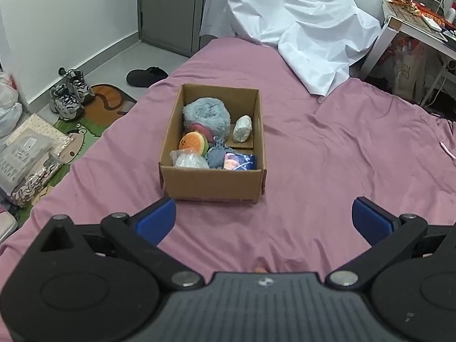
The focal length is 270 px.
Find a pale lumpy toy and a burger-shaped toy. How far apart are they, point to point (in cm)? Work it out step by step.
Pale lumpy toy: pixel (243, 127), depth ≈ 50.7 cm
Burger-shaped toy: pixel (194, 143), depth ≈ 46.4 cm
Gap in the image plane ≈ 8.8 cm
Depth gap = 50.7 - 46.4 = 4.3 cm
Straight-line distance = √(gap in the image plane² + depth gap²) = √(8.8² + 4.3²) = 9.8 cm
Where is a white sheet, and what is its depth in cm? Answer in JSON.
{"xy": [286, 12], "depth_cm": 91.2}
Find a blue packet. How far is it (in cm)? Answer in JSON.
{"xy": [241, 163], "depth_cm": 45.1}
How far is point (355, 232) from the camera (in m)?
0.424
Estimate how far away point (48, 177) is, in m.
0.803
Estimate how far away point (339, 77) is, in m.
0.752
